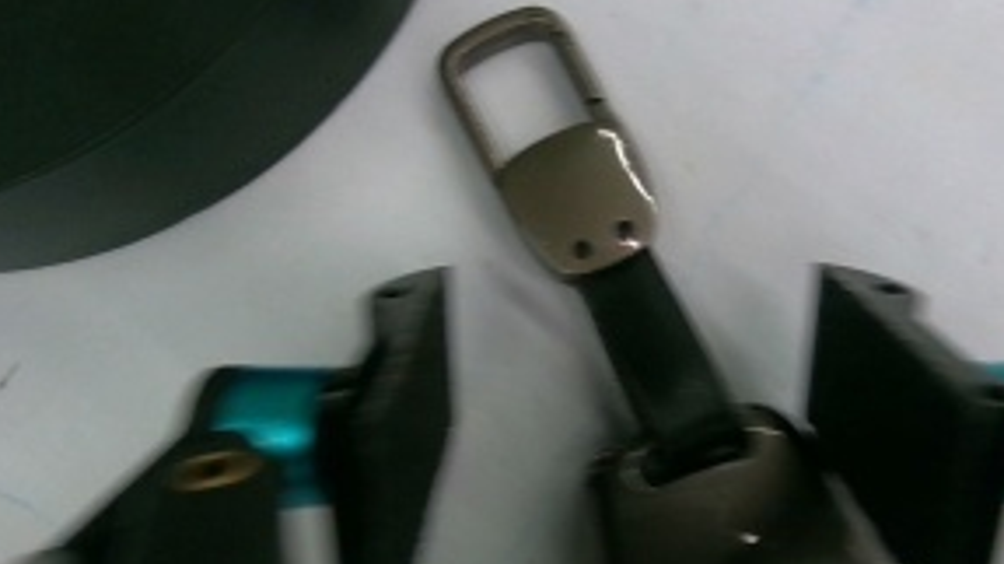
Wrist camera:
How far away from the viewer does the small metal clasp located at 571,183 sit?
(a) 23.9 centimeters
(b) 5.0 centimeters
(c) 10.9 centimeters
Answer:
(c)
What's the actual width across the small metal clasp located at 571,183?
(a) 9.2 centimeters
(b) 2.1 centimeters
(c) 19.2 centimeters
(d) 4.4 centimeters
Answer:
(b)
